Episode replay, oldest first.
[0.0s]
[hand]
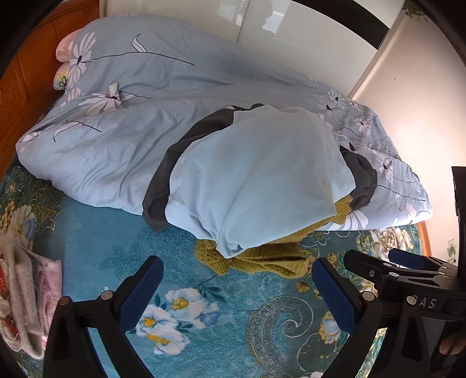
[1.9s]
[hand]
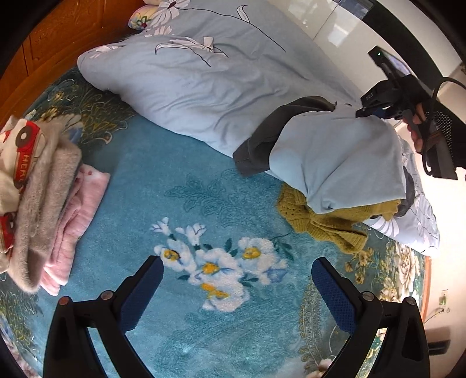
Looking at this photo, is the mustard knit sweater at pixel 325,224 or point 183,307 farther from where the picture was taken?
mustard knit sweater at pixel 325,224

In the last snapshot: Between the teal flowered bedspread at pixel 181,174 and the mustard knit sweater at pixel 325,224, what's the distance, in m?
0.280

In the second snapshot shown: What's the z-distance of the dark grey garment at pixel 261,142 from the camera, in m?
0.291

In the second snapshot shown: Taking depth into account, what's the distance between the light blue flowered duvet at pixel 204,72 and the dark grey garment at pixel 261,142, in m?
0.179

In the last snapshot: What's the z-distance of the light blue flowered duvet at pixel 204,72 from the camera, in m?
0.273

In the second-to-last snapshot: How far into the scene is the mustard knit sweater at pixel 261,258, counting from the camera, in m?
0.323

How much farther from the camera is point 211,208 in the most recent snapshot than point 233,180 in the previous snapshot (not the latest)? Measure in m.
0.066

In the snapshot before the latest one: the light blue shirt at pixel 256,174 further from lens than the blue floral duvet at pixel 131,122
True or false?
false

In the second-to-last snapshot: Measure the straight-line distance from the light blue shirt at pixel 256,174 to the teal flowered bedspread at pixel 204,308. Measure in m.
0.255

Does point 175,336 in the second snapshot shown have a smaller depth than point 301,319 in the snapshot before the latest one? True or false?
true

